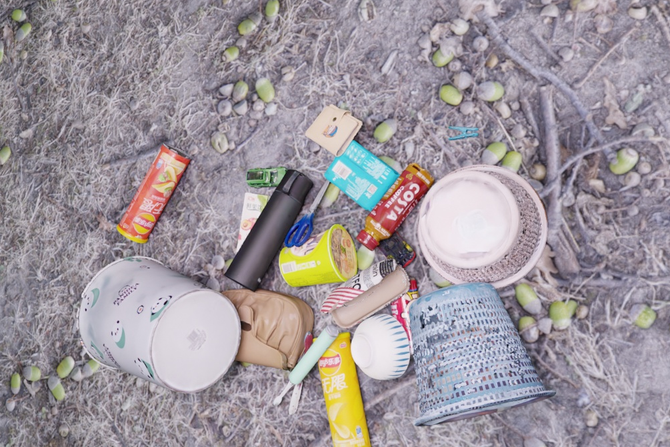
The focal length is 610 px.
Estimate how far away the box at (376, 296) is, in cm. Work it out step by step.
Edges: (331, 317), (404, 270)
True size across the view ≈ 15.4 cm
Size in pixels = √((404 − 331)² + (317 − 270)²) = 87 px
Distance from the camera = focal length × true size ÷ size in pixels = 610 × 15.4 ÷ 87 = 108.0 cm
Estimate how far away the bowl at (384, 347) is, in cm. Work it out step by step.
Edges: (380, 314), (380, 380)
True size across the view ≈ 11.8 cm
Size in pixels = 380 − 314 = 66 px
Distance from the camera = focal length × true size ÷ size in pixels = 610 × 11.8 ÷ 66 = 109.1 cm
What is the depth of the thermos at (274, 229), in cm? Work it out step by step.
Edges: (304, 174), (239, 284)
True size across the view ≈ 24.6 cm
Size in pixels = √((304 − 239)² + (284 − 174)²) = 128 px
Distance from the camera = focal length × true size ÷ size in pixels = 610 × 24.6 ÷ 128 = 117.2 cm
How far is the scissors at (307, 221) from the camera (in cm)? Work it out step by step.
Edges: (329, 183), (284, 244)
True size across the view ≈ 14.8 cm
Size in pixels = √((329 − 284)² + (244 − 183)²) = 76 px
Distance from the camera = focal length × true size ÷ size in pixels = 610 × 14.8 ÷ 76 = 118.8 cm
